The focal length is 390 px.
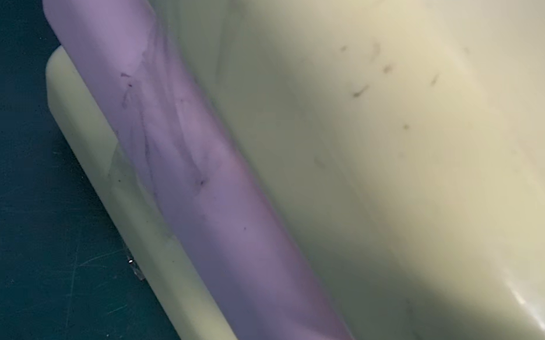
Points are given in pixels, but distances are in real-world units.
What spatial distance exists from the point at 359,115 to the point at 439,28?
0.023 m

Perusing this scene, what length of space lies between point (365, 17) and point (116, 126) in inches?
4.70

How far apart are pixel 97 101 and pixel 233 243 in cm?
8.2

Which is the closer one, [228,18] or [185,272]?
[228,18]

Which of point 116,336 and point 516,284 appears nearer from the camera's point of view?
point 516,284

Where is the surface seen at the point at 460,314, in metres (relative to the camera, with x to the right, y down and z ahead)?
(0.037, 0.026, 0.073)

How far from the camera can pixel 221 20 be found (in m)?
0.087

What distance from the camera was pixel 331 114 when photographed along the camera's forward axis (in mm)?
77

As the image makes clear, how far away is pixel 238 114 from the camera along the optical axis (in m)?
0.096

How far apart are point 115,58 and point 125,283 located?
5.80 inches

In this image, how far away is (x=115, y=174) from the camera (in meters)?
0.198

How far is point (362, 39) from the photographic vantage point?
0.073m

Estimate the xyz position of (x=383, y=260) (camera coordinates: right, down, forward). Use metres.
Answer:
(0.023, 0.017, 0.080)

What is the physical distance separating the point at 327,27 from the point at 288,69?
0.011 meters

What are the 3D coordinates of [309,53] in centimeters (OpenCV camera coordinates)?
(0.8, -2.2, 7.6)

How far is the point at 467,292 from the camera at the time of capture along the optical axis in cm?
7.1

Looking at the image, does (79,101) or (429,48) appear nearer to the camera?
(429,48)

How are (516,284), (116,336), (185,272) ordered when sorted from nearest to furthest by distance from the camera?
1. (516,284)
2. (185,272)
3. (116,336)

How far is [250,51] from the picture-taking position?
8.4cm

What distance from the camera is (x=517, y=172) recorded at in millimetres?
70

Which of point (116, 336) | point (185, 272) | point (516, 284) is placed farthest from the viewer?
point (116, 336)

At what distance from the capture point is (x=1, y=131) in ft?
0.841

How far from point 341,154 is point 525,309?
44mm
